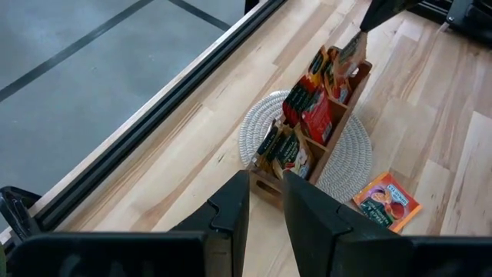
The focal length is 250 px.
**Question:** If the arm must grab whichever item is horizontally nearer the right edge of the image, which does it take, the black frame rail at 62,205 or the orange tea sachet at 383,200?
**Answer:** the orange tea sachet

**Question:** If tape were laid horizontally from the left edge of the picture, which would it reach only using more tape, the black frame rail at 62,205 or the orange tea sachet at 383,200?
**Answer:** the orange tea sachet

